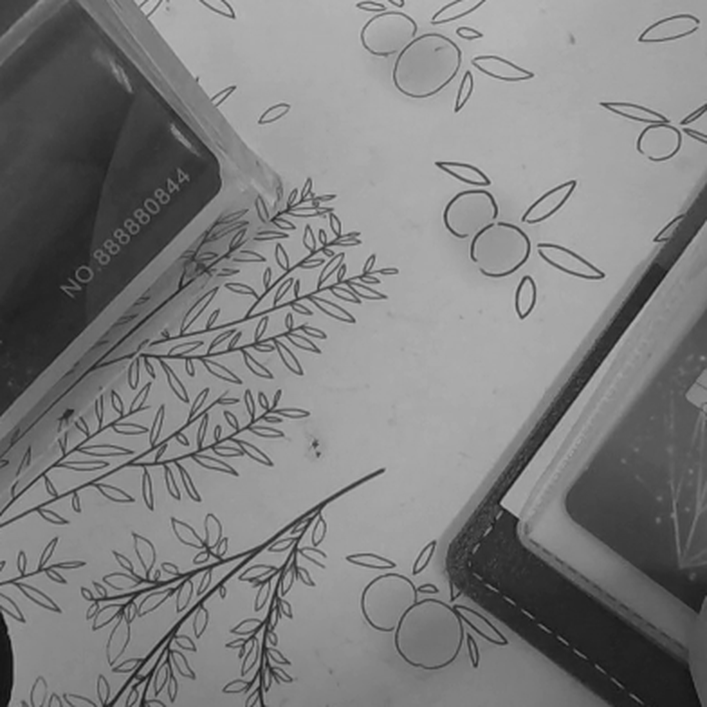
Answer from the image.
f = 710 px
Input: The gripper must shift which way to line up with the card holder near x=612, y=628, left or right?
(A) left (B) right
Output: (B) right
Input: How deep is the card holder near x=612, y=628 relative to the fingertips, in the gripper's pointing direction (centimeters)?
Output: 0.5 centimetres
